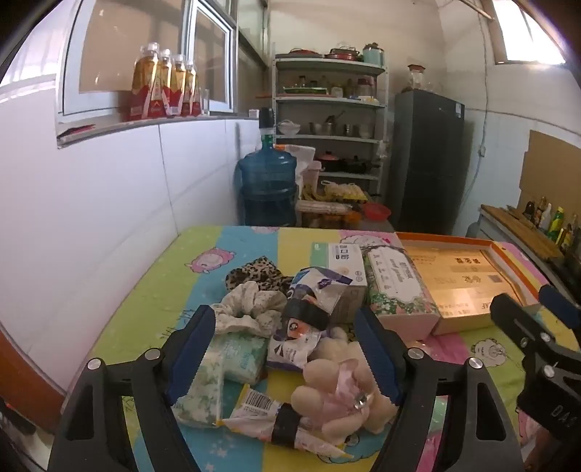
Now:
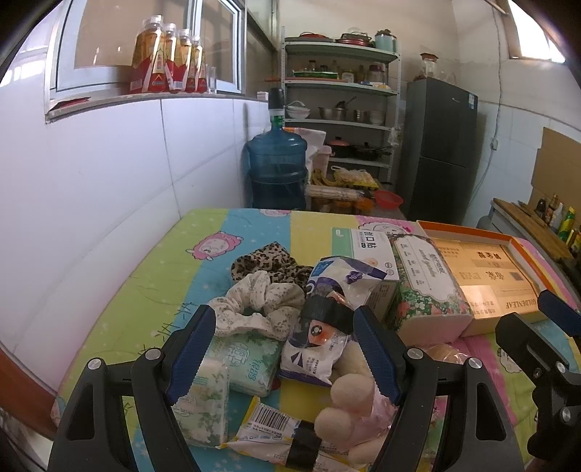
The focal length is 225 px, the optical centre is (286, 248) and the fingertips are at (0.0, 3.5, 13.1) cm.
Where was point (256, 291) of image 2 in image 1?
[247, 297]
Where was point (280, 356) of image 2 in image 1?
[266, 350]
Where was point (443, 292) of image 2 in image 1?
[409, 294]
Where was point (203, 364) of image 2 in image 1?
[203, 359]
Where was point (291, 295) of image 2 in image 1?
[275, 300]
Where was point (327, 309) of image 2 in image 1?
[302, 309]
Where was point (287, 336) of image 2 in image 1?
[272, 333]
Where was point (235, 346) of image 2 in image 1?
[229, 342]
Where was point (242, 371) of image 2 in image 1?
[234, 362]
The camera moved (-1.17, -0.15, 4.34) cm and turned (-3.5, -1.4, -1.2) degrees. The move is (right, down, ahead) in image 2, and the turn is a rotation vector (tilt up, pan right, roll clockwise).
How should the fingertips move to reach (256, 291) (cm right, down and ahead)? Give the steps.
In image 1: (247, 297)
Lens distortion: small
With the camera's turn undone = (247, 297) rotated by (3.5, 1.4, 1.2) degrees = (252, 282)
Parallax in y = 282 − 291 = -9 px, too small to triangulate
Depth by eye ≈ 21.9 cm
Right of the camera = (x − centre x) × depth / focal length = (256 − 286) × 21.9 / 225 = -2.9 cm
Down from the camera = (y − centre y) × depth / focal length = (291 − 248) × 21.9 / 225 = 4.2 cm
From the fingertips = (right, down, depth) − fingertips = (-2.9, 4.2, 21.9) − (0.0, 3.5, 13.1) = (-2.9, 0.7, 8.8) cm
Between the fingers? no
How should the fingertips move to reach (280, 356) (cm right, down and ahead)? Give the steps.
In image 1: (266, 350)
Lens distortion: small
With the camera's turn undone = (266, 350) rotated by (3.5, 1.4, 1.2) degrees = (270, 333)
Parallax in y = 333 − 356 = -23 px
Pixels from centre = 333 − 248 = 85 px
Depth = (focal length × move down − pixels from centre × move ahead) / parallax = (225 × (-0.15) − 85 × 4.34) / (-23) = (-33.75 − 368.9) / (-23) = -402.65 / (-23) = 17.5 cm
Right of the camera ≈ -0.5 cm
Down from the camera ≈ 9.2 cm
From the fingertips = (right, down, depth) − fingertips = (-0.5, 9.2, 17.5) − (0.0, 3.5, 13.1) = (-0.5, 5.7, 4.4) cm
Between the fingers? no
